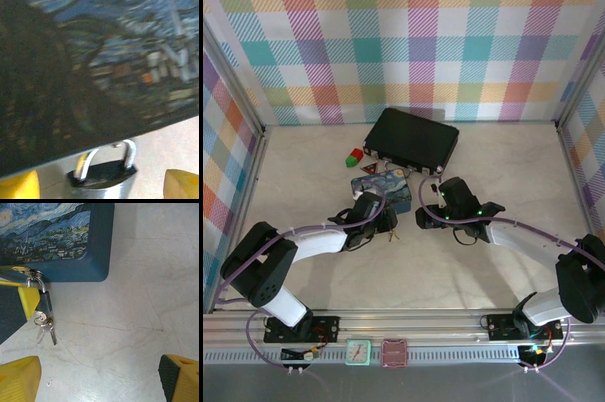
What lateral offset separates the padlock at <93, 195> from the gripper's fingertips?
0.003 m left
